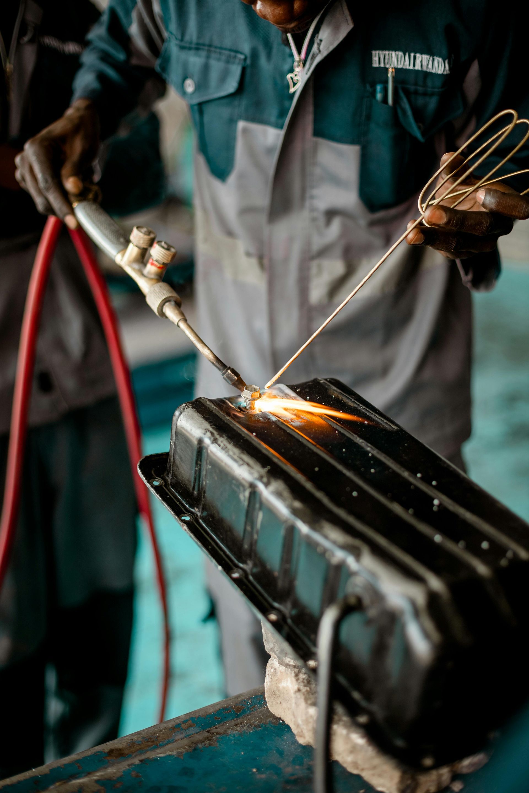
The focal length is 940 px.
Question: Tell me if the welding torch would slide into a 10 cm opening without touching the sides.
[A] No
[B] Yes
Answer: [B] Yes

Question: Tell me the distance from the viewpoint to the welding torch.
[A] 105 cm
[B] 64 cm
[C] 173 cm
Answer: [A] 105 cm

